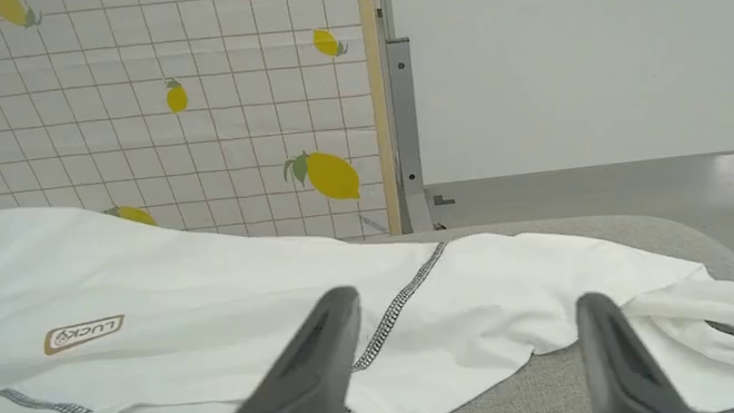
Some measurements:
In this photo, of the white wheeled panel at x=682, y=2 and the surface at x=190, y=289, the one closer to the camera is the surface at x=190, y=289.
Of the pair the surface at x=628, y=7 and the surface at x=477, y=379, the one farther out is the surface at x=628, y=7.
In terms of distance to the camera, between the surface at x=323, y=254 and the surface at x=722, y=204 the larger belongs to the surface at x=722, y=204.
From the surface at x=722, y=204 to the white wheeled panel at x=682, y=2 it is 41.3 centimeters.
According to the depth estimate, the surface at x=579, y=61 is 98.9 centimeters from the camera.
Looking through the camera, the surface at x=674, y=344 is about 29.0 centimeters away.
